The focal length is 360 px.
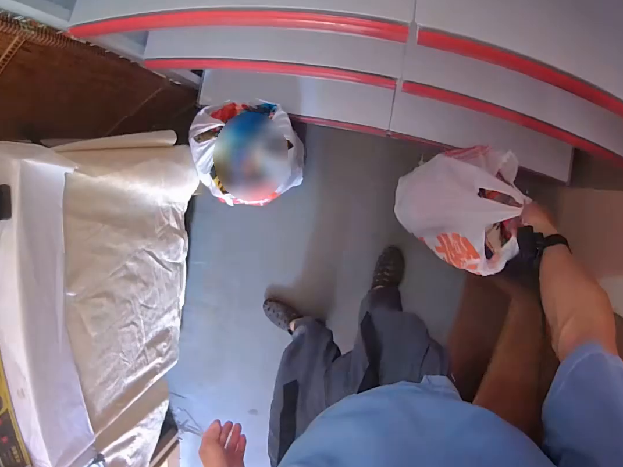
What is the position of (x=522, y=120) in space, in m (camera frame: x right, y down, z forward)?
(0.520, -0.275, 0.733)

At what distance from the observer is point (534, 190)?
119.8cm

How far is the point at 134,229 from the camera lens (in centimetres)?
99.6

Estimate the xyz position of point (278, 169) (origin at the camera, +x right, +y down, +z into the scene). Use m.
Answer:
(-0.103, -0.205, 1.142)

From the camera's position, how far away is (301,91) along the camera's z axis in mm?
1139

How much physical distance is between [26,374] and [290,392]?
65.4 cm

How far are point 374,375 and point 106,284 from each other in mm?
798

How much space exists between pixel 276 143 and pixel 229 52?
33.7 cm

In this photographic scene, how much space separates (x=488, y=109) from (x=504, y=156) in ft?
0.515

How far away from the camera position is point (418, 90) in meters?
0.775

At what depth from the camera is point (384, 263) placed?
4.468 feet

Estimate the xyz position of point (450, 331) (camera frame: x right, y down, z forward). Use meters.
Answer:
(0.542, 0.373, 1.278)

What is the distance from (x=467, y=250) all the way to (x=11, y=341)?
116.3 centimetres

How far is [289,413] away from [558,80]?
34.02 inches

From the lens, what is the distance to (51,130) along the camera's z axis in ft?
3.146

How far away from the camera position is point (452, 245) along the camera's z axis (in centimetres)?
89.1

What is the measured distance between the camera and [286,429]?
551mm

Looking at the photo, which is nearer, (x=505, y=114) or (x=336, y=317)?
(x=505, y=114)

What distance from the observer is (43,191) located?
1.943 ft
